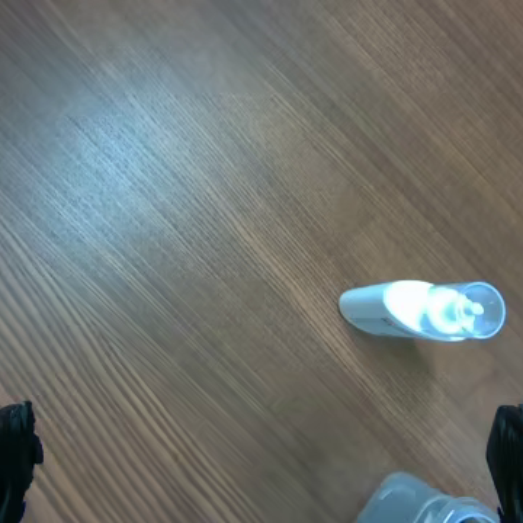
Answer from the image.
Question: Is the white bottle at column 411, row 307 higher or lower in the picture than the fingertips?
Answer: higher

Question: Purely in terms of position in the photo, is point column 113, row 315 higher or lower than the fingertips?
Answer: higher

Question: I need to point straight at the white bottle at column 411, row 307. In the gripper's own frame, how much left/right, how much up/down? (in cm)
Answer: 8.7 to the right; 7.6 down

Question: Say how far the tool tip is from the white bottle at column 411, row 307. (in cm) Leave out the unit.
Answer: 20.7

